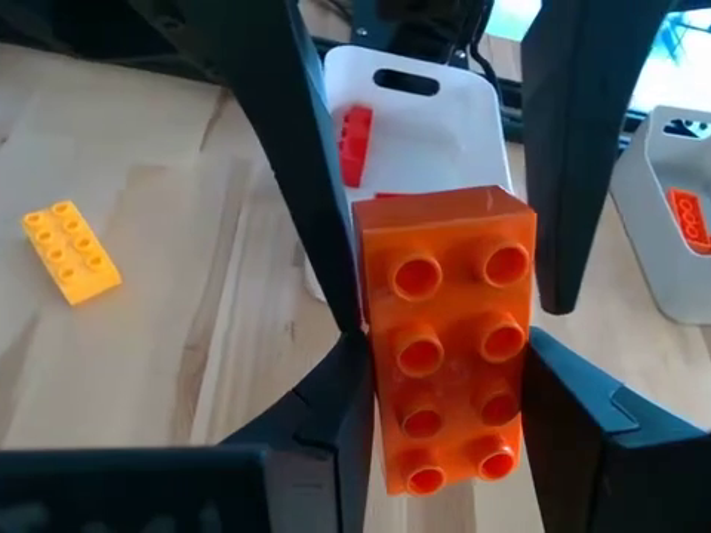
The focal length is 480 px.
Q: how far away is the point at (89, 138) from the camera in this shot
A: 0.387 metres
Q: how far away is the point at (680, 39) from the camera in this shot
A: 2.525 metres
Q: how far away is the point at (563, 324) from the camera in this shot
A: 0.373 metres
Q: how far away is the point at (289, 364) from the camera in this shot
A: 0.319 metres
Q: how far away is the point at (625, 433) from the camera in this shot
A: 0.059 metres
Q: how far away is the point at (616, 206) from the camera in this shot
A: 0.458 metres
